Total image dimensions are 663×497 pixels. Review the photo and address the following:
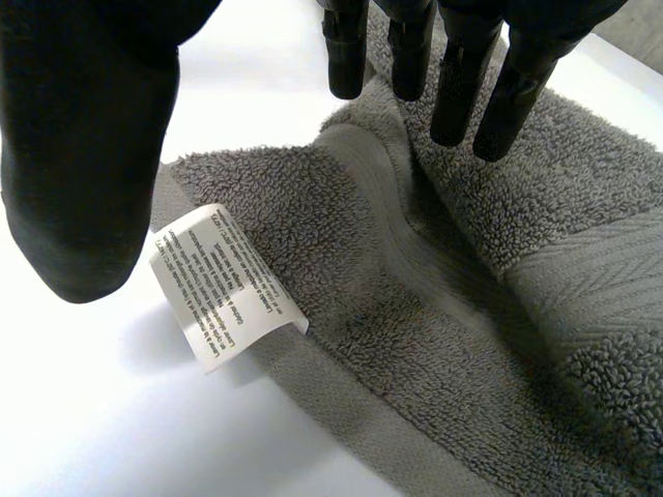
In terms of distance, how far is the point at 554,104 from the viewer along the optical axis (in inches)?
7.22

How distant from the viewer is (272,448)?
0.434ft

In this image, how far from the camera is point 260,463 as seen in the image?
129 millimetres

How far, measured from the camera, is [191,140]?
215mm

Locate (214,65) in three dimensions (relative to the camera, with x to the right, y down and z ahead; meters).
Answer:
(-0.070, -0.112, 0.252)

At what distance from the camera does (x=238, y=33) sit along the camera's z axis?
10.92 inches

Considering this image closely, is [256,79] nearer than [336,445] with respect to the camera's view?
No

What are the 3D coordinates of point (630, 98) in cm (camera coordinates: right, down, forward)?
(37.4, -18.1, 49.9)

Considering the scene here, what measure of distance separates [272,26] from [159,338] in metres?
0.24

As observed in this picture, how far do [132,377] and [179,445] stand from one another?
0.091ft

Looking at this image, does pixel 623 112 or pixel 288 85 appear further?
pixel 623 112

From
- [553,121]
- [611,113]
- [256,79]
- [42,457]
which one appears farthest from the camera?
[611,113]

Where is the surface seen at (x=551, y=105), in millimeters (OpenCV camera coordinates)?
(101, -64, 183)

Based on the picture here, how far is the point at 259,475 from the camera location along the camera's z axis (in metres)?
0.13

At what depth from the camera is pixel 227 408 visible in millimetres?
136

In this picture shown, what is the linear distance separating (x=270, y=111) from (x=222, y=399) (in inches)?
6.54

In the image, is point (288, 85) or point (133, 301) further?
point (288, 85)

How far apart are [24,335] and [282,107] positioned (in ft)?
0.57

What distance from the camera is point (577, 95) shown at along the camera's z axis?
1.487 ft

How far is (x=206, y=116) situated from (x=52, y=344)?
0.14 meters

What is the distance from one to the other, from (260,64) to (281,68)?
13 mm

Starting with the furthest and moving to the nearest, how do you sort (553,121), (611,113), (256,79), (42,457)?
1. (611,113)
2. (256,79)
3. (553,121)
4. (42,457)

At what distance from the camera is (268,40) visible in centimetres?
28.0
